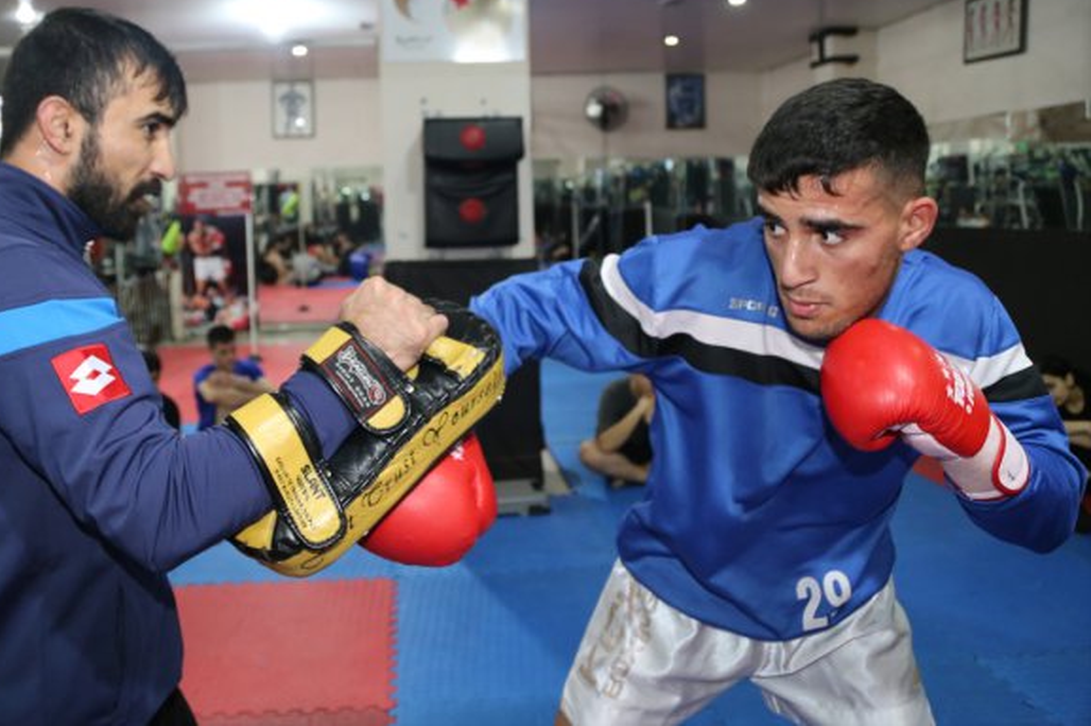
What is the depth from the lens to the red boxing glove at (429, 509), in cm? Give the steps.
Opposite edges: (479, 439), (369, 552)
True span across the view ≈ 23.5 cm
Span in pixels = √((479 − 369)² + (552 − 439)²) = 158 px
Focal length ≈ 930 px
Depth = focal length × true span / span in pixels = 930 × 23.5 / 158 = 138.3 cm
